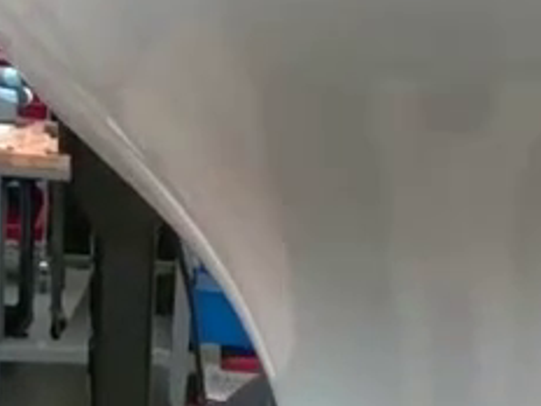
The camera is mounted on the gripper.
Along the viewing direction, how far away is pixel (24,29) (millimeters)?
66 millimetres.
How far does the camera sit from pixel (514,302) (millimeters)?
62 millimetres.
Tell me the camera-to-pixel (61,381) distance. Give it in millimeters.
2822 millimetres.
